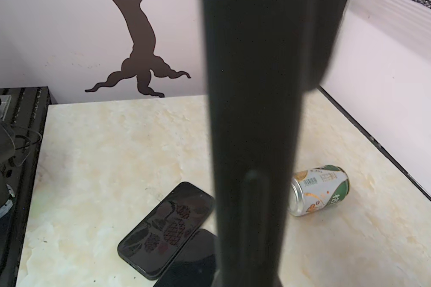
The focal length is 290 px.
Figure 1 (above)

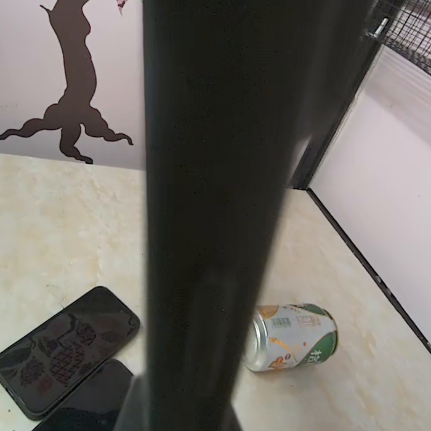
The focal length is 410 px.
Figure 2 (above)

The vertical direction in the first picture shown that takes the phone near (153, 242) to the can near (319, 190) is up.
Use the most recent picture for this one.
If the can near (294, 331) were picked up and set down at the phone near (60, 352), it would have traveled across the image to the left.
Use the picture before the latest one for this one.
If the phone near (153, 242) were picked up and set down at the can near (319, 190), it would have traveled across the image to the right.
